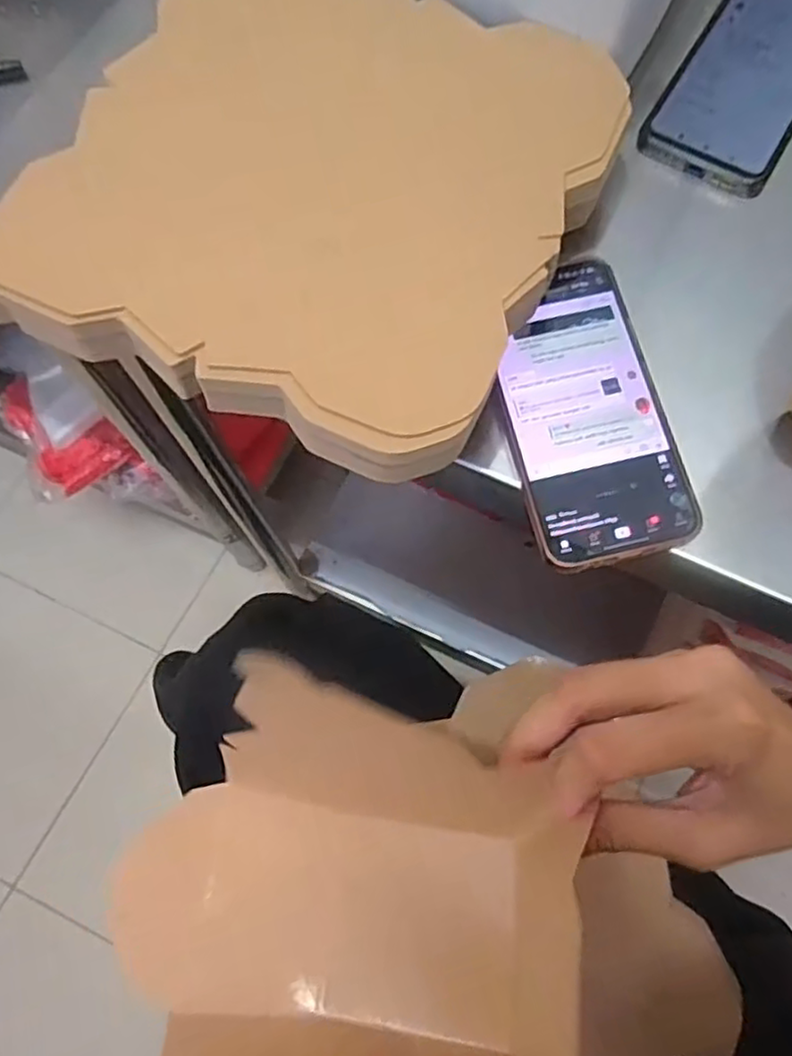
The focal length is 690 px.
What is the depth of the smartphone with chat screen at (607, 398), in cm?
34.0
